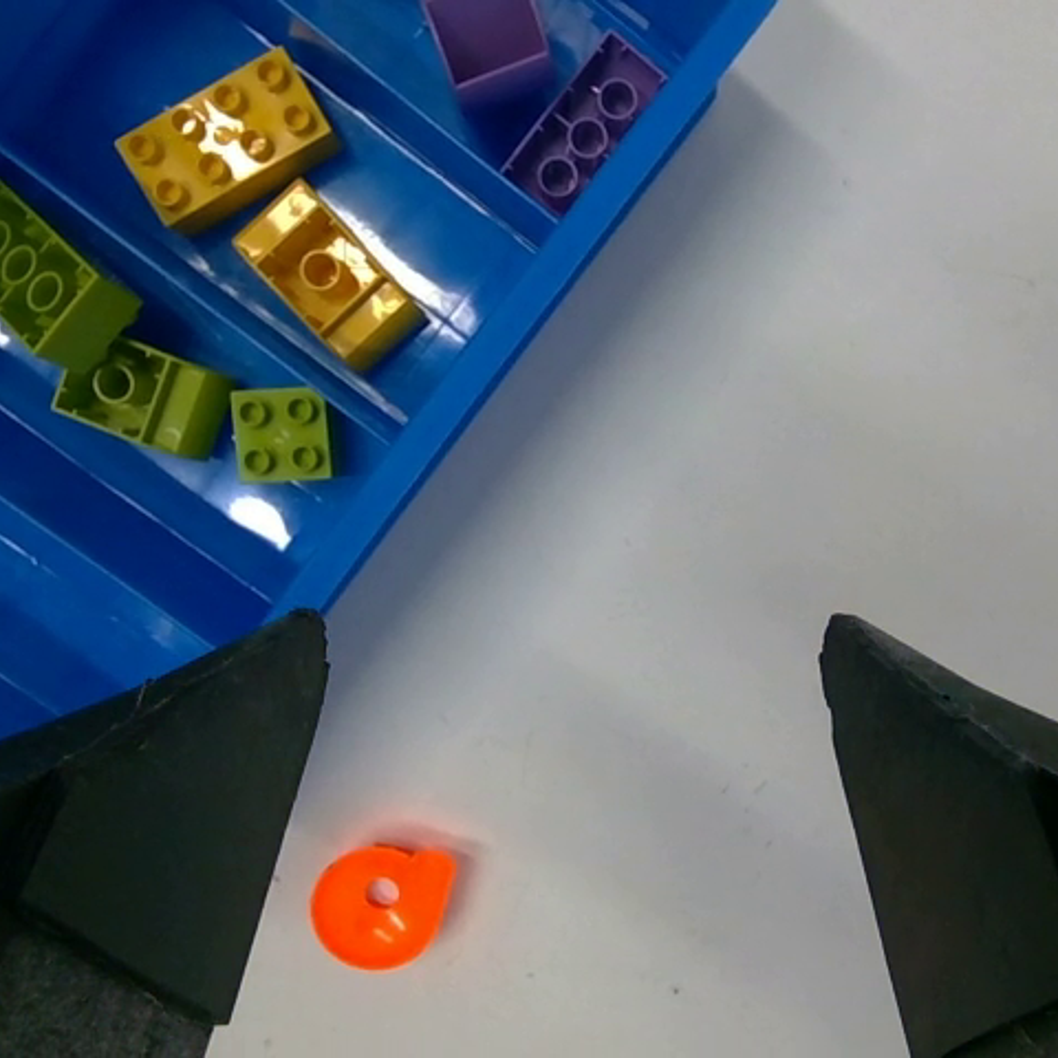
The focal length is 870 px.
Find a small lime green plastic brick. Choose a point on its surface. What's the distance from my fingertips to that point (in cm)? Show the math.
Where the fingertips would meet: pixel (570, 632), depth: about 14.9 cm
Small lime green plastic brick: pixel (7, 254), depth: about 27.1 cm
Ahead = object depth - fingertip depth = 27.1 - 14.9 = 12.2 cm
Right of the fingertips: about -18.3 cm
Down from the fingertips: about -10.4 cm
Straight-line distance = sqrt(ahead^2 + right^2 + down^2) = sqrt(12.2^2 + (-18.3)^2 + (-10.4)^2) = 24.3 cm
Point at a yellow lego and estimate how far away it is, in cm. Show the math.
Location: (247, 133)
Edge pixels: (146, 193), (312, 97)
Span in the image = sqrt((312 - 146)^2 + (193 - 97)^2) = 192 px
Real span: about 6.2 cm
Distance = focal length * real span / span in the image = 870 * 6.2 / 192 = 28.1 cm
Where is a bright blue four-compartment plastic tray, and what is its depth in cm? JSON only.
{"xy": [51, 607], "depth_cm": 31.5}
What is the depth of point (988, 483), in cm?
33.1
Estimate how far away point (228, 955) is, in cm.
11.2
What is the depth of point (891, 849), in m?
0.113
